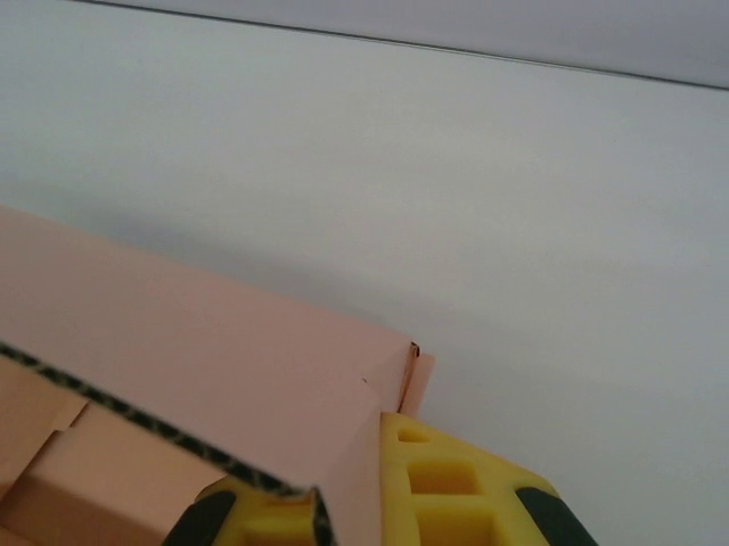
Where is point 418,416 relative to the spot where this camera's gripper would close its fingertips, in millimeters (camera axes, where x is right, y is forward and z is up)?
(21, 94, -26)

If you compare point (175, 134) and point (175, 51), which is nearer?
point (175, 134)

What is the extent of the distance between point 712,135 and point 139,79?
0.440 meters

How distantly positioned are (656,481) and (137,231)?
0.277 meters

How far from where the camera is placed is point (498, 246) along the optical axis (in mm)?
249

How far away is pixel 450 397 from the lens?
19.3cm

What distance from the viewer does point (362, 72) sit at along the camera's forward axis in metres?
0.366

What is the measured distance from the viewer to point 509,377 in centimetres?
20.0

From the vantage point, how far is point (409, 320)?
0.218 meters

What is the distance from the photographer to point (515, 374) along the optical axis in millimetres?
200

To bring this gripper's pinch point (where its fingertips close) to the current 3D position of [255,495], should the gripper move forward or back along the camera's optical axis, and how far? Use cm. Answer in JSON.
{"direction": "back", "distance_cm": 3.1}

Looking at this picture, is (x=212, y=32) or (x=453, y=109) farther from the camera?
(x=212, y=32)

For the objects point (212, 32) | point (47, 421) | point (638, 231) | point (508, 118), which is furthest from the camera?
point (212, 32)

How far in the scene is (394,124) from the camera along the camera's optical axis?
12.65 inches

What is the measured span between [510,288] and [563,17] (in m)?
0.247

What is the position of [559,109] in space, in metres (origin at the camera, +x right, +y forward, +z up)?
(0.147, 0.338, 0.124)

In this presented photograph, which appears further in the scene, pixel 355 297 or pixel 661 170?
pixel 661 170

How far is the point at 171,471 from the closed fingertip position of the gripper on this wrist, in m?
0.118

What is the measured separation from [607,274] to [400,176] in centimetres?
13.3

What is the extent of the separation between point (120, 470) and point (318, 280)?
0.388ft

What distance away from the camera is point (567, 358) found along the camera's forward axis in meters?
0.206

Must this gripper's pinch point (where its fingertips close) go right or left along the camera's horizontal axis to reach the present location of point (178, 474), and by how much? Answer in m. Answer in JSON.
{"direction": "left", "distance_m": 0.074}

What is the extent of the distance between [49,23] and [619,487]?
0.563 meters

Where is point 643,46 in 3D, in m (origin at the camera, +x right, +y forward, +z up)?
(0.216, 0.345, 0.177)

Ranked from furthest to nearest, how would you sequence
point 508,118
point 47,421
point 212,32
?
point 212,32
point 508,118
point 47,421

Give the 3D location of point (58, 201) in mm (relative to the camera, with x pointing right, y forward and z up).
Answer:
(-185, 265, 42)

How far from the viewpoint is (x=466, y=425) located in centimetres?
18.5
